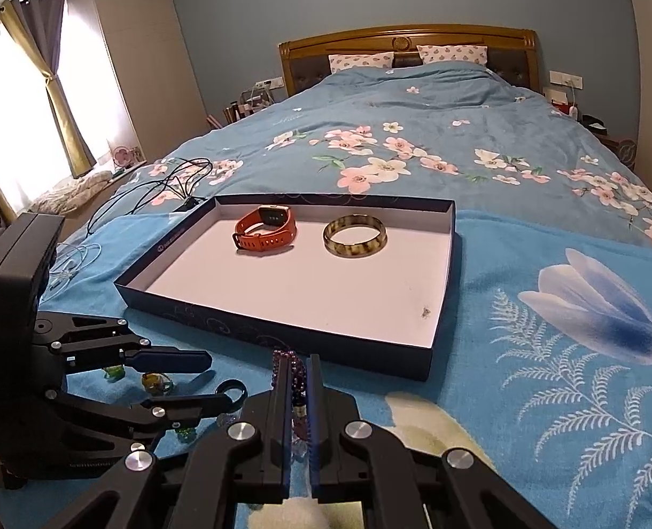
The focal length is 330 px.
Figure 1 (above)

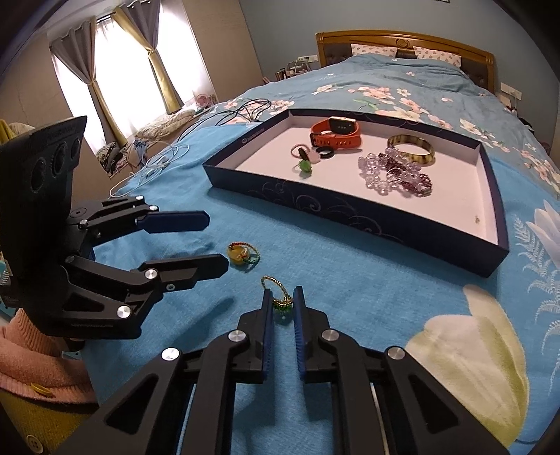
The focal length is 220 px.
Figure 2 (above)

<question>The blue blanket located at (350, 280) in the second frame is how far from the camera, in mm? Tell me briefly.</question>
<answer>Its depth is about 133 mm.</answer>
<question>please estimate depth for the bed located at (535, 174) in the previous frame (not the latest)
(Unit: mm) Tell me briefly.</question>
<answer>Roughly 619 mm.</answer>
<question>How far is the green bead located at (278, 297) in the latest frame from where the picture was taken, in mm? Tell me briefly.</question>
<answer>The green bead located at (278, 297) in the latest frame sits about 137 mm away.</answer>
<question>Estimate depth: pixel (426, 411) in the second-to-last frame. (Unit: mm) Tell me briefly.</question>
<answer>Close to 171 mm.</answer>
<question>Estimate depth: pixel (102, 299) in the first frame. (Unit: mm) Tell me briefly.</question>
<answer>The depth is 319 mm.</answer>
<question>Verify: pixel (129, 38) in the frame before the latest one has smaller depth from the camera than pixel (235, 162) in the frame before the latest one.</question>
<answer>No.</answer>
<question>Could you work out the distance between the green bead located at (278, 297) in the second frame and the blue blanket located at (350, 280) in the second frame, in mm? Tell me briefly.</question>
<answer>48 mm</answer>
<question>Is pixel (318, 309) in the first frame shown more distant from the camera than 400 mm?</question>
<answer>No.</answer>
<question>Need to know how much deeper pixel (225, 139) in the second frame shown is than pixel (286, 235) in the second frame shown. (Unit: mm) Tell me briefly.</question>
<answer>Around 180 mm, I think.</answer>
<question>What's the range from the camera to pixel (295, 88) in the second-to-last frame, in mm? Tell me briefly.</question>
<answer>Looks like 2235 mm.</answer>
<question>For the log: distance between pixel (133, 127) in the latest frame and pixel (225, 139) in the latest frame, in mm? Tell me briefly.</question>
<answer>Looks like 2309 mm.</answer>
